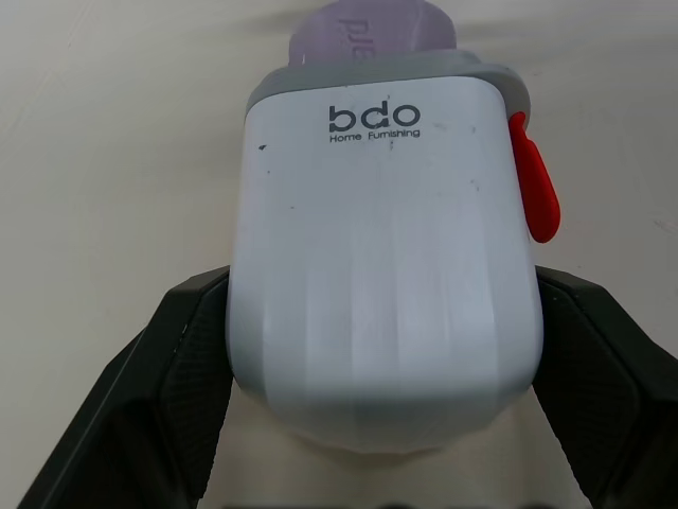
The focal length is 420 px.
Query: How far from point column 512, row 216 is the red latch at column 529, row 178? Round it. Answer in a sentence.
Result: Between the red latch at column 529, row 178 and point column 512, row 216, the distance is 3 centimetres.
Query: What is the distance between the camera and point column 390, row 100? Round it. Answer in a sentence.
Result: The scene depth at point column 390, row 100 is 9 centimetres.
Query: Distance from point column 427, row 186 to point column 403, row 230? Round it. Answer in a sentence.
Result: distance from point column 403, row 230 to point column 427, row 186 is roughly 1 centimetre
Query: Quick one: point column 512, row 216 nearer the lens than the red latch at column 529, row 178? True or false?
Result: true
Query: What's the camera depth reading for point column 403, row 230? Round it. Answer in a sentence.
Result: Measured from the camera, point column 403, row 230 is 8 centimetres away.
